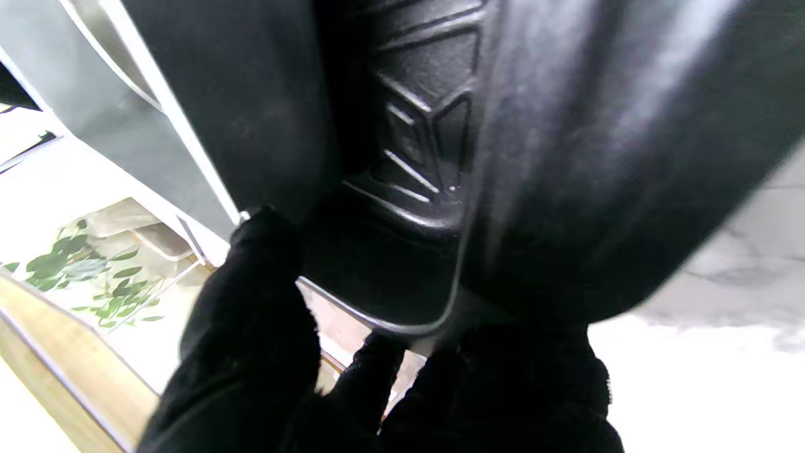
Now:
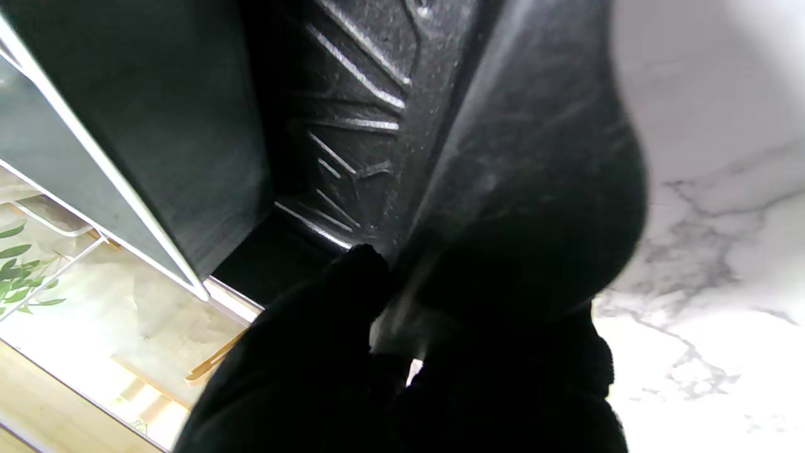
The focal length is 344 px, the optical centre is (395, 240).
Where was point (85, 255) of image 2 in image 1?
[182, 277]
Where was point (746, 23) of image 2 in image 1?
out of view
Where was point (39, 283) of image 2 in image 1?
[144, 300]
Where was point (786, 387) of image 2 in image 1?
out of view
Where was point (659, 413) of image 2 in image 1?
out of view
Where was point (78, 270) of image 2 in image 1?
[176, 290]
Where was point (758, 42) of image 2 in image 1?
out of view
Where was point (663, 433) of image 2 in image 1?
out of view
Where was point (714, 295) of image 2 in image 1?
out of view
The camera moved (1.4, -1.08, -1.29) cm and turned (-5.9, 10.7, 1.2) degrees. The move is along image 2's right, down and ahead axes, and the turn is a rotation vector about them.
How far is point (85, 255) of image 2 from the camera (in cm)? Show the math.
Match in image 1: (182, 277)
Lens distortion: small
Corrected for the turn = (182, 277) rotated by (5.9, -10.7, -1.2) degrees = (83, 250)
Shift in y = 250 − 255 = -5 px, too small to triangulate
Depth ≈ 74.3 cm
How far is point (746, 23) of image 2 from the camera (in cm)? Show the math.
Match in image 1: out of view, so can't triangulate
Depth ≈ 6.8 cm
